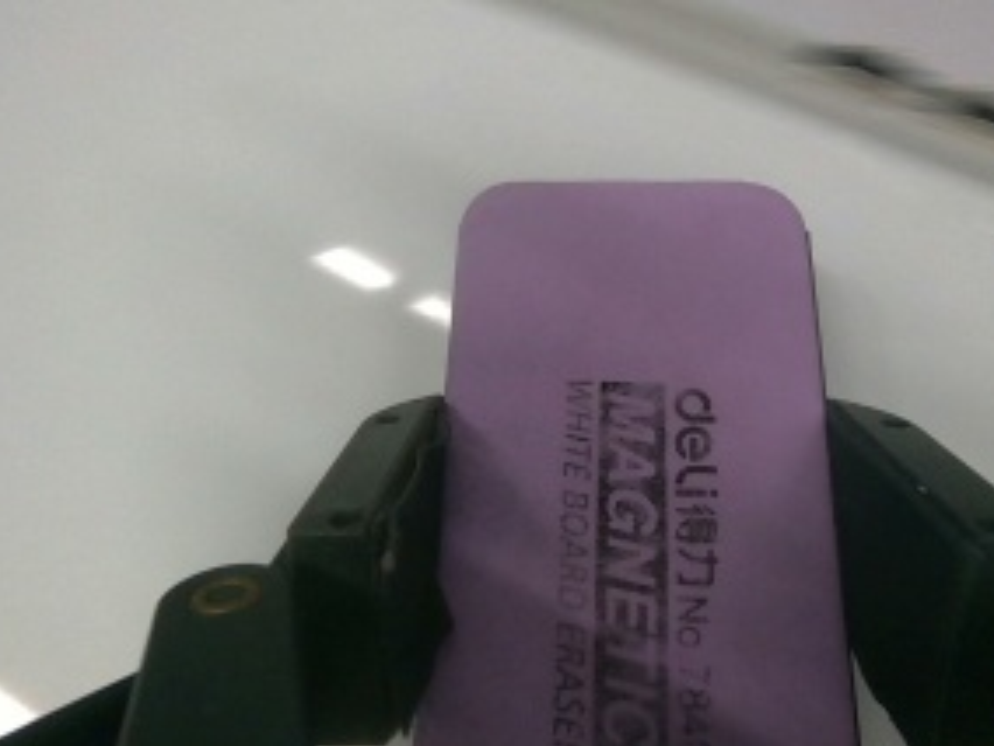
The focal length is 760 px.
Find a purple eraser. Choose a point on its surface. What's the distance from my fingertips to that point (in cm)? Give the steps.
Where the fingertips would meet: pixel (615, 464), depth ~ 11.2 cm
Purple eraser: pixel (635, 712), depth ~ 8.0 cm
Ahead = object depth - fingertip depth = 8.0 - 11.2 = -3.2 cm
Right of the fingertips ~ 0.0 cm
Down from the fingertips ~ 2.4 cm
Straight-line distance = sqrt(ahead**2 + right**2 + down**2) = sqrt((-3.2)**2 + 0.0**2 + 2.4**2) = 4.0 cm
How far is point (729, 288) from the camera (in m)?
0.094
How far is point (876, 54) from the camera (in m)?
0.155
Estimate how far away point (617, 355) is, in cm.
9.2
